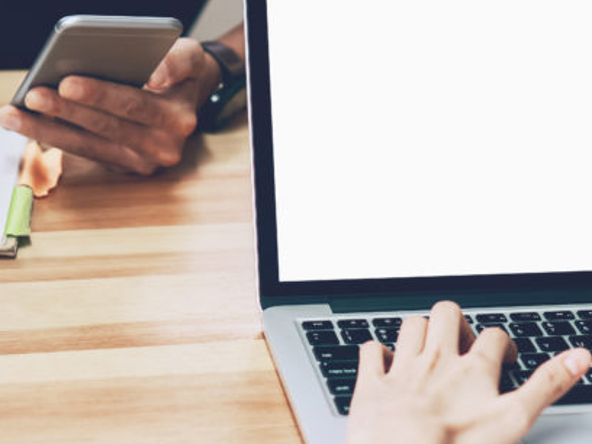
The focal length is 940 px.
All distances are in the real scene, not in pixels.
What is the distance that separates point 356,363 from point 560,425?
0.42 feet

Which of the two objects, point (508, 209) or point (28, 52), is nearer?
point (508, 209)

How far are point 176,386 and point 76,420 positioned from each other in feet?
0.22

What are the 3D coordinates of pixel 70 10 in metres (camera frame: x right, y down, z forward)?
(-0.34, -0.31, 1.42)

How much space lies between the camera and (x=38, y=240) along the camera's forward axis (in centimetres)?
78

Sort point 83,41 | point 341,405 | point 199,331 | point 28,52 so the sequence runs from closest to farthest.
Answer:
point 341,405 → point 199,331 → point 83,41 → point 28,52

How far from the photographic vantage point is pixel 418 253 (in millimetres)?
663

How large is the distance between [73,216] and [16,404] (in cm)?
28

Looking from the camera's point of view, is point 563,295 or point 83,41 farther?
point 83,41

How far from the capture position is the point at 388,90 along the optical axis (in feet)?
2.23

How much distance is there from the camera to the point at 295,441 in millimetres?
540

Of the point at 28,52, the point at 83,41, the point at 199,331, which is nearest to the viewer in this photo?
the point at 199,331

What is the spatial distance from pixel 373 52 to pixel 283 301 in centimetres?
19

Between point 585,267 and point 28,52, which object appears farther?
point 28,52

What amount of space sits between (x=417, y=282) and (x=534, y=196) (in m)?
0.11

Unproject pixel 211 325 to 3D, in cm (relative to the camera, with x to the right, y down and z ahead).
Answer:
(-6, 7, 66)

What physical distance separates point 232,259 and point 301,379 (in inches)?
8.1

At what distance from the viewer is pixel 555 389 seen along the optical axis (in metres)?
0.51

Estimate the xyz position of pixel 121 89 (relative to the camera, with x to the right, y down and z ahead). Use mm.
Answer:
(-161, -122, 872)

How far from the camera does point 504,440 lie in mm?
485

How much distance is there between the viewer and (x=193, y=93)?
3.16 feet

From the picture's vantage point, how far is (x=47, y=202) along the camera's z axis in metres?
0.84

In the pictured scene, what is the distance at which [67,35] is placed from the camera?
78cm
